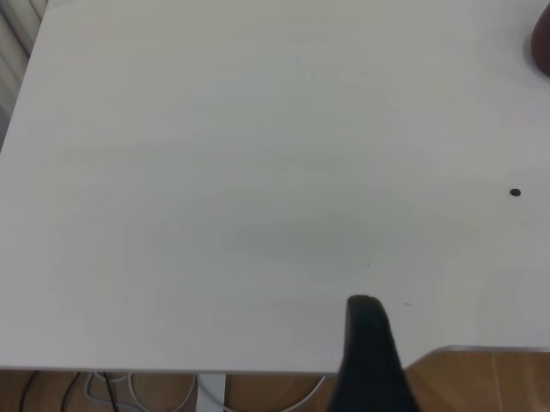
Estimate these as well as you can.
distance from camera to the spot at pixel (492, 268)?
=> Approximately 48.0 cm.
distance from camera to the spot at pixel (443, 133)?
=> Approximately 54.9 cm.
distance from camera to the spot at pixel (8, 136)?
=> Approximately 57.2 cm.
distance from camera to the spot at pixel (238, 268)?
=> Approximately 49.1 cm.
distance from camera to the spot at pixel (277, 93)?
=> Approximately 58.2 cm.
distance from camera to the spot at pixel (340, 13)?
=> Approximately 63.3 cm.
